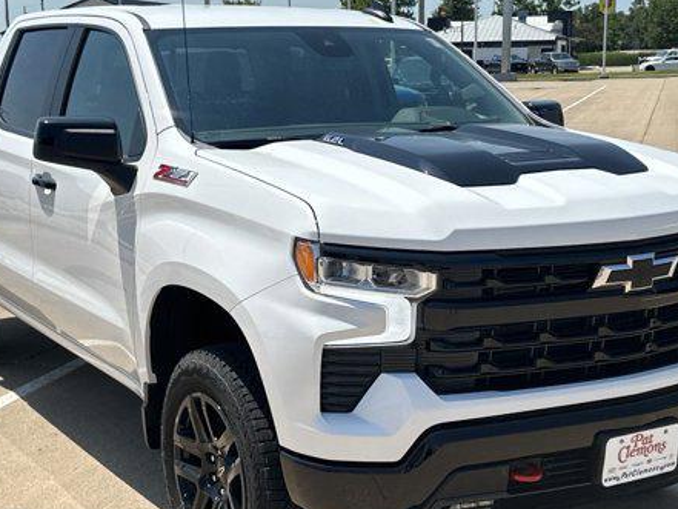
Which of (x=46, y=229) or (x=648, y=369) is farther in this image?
(x=46, y=229)

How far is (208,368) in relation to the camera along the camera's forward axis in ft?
10.8

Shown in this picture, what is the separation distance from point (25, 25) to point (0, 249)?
1.13 meters

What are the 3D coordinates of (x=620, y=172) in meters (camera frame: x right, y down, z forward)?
(0.88, -0.25, 3.36)

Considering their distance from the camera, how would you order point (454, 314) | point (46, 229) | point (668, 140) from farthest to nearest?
point (668, 140)
point (46, 229)
point (454, 314)

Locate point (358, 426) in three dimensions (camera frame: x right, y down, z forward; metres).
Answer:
(0.05, 0.46, 2.88)

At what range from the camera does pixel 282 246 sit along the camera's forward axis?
3.01m

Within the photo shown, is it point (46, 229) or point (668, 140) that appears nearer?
point (46, 229)

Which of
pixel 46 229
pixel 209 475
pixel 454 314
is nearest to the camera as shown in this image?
pixel 454 314

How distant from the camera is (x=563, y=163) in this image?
336 centimetres

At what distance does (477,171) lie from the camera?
3198 millimetres

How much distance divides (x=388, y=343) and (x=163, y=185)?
1.16m

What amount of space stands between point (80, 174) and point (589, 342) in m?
2.13

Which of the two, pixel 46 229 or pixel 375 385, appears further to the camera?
pixel 46 229

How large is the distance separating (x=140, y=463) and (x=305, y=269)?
2119 millimetres

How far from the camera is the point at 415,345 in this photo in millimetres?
2861

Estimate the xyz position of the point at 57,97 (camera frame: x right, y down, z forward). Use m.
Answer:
(-1.22, -0.68, 4.71)

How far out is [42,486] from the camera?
447 centimetres

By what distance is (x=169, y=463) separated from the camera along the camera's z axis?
12.0ft

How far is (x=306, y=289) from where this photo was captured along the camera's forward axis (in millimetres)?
2929

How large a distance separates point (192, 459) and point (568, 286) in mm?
1424

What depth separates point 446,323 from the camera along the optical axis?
2854 mm

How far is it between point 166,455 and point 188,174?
3.18ft
